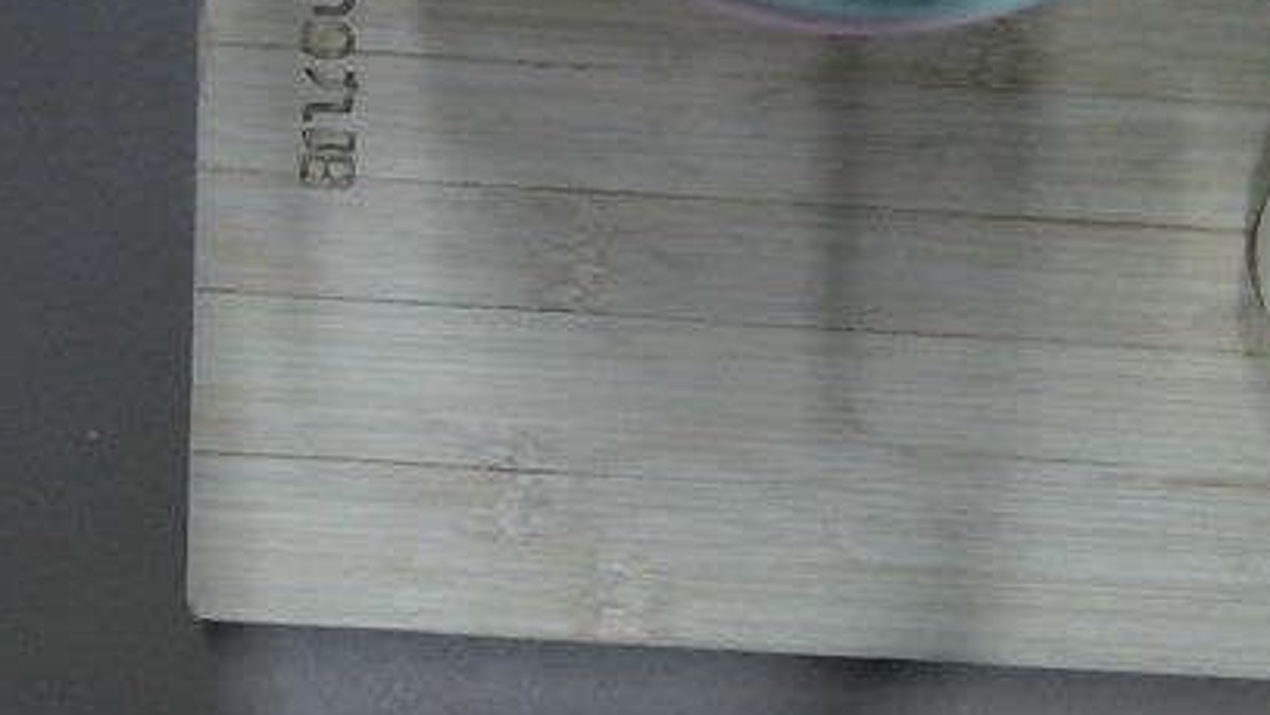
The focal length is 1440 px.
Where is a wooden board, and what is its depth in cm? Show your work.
Position in the image: (688, 329)
Endpoints: (203, 145), (1256, 204)
Apparent size = sqrt((1256 - 203)^2 + (204 - 145)^2) = 1055 px
Physical size ≈ 19.4 cm
Depth = focal length * physical size / apparent size = 1440 * 19.4 / 1055 = 26.5 cm
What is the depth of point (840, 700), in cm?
30.0
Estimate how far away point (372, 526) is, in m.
0.277
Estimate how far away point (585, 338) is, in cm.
27.1
